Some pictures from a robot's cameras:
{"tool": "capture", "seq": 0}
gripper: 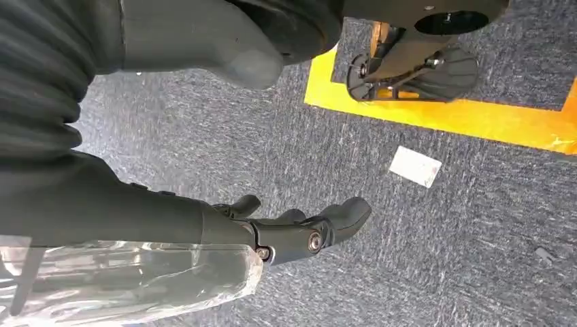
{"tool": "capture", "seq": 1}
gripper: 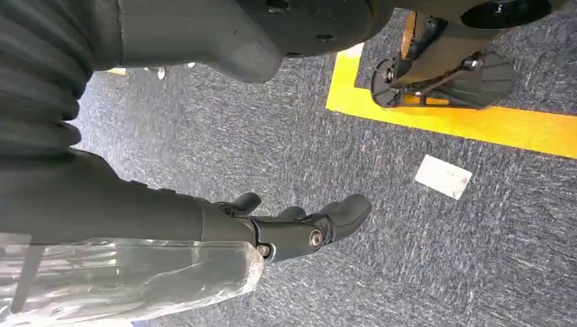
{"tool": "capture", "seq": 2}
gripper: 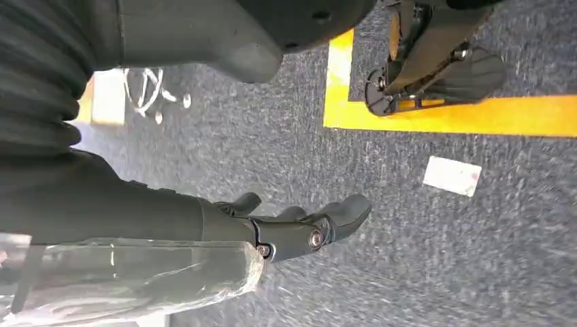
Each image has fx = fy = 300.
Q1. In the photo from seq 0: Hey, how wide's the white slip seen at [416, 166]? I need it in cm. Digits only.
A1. 5.5

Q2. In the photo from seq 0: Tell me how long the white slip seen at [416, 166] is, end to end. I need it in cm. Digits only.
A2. 8.4

